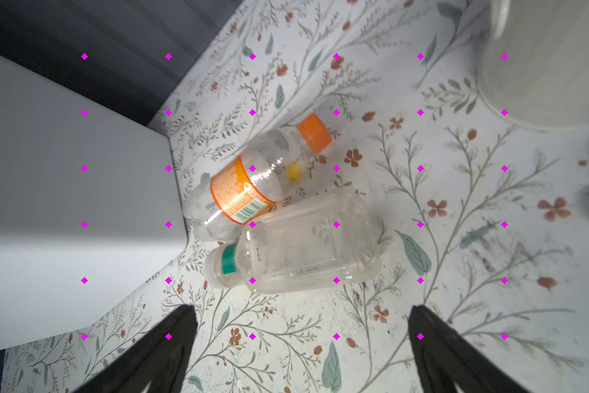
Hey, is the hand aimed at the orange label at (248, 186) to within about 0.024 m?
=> no
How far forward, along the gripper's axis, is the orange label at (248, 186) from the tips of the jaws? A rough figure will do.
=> 0.11 m
